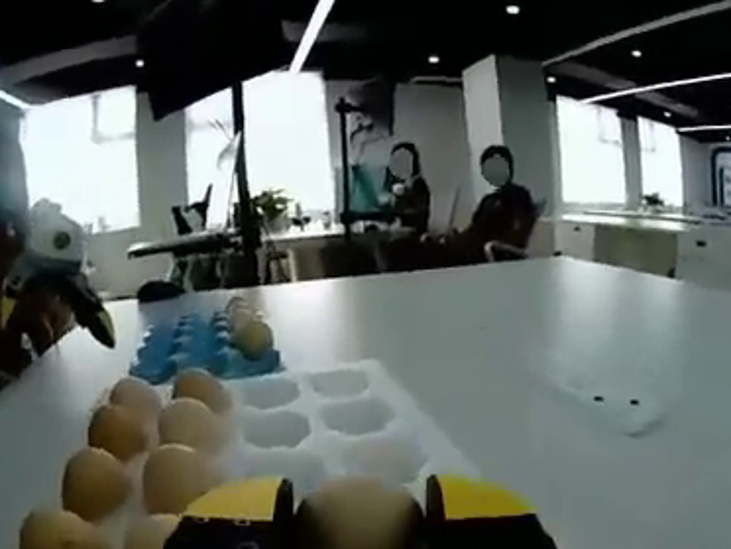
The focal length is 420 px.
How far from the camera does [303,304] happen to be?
0.712m

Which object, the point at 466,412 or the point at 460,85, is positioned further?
the point at 460,85

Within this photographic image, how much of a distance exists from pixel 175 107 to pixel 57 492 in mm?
1162

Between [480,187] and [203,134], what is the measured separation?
3.440m

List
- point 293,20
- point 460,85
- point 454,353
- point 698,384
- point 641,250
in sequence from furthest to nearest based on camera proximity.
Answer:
point 460,85, point 293,20, point 641,250, point 454,353, point 698,384

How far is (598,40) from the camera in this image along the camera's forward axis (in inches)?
139.71

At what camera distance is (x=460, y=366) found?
0.405 meters

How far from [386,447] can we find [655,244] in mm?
3212

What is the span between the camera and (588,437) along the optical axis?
252mm

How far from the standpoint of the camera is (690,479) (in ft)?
0.581

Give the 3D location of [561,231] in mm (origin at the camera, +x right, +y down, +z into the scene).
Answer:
(1681, -379, 3286)

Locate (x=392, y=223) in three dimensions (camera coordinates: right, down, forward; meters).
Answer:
(0.167, -0.322, 2.602)

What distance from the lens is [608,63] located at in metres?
4.245

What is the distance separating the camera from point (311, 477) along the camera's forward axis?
0.630 ft

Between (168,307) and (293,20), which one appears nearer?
(168,307)

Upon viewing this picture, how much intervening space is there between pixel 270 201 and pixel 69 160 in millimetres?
3095

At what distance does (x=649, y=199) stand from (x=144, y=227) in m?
7.083

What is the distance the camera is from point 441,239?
96.54 inches

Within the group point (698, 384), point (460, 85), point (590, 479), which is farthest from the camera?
point (460, 85)

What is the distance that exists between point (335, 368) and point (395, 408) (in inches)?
3.24

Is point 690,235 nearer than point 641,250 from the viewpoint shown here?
Yes

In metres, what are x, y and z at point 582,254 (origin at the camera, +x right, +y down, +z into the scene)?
(1.755, -0.168, 3.036)

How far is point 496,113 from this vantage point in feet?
14.009
